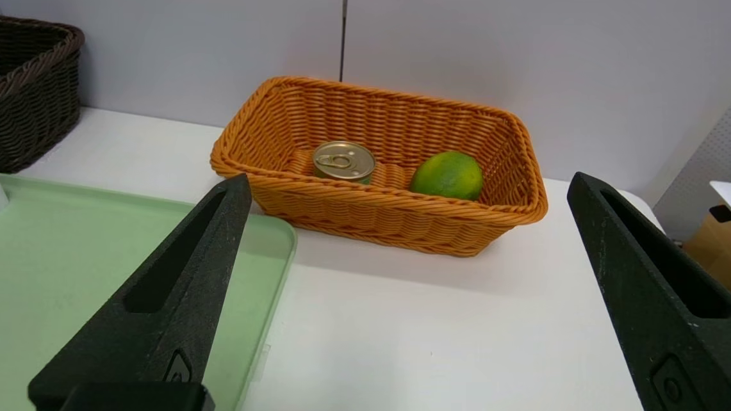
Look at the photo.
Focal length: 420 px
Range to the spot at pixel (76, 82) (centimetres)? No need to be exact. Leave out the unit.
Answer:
50
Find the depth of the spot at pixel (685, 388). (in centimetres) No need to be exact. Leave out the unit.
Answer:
7
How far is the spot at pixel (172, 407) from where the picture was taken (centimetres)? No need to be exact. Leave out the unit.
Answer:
6
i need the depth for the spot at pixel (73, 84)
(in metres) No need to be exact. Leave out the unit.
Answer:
0.50
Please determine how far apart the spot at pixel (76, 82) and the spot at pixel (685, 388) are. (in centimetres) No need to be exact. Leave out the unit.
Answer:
62
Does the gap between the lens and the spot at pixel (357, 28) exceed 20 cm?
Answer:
yep
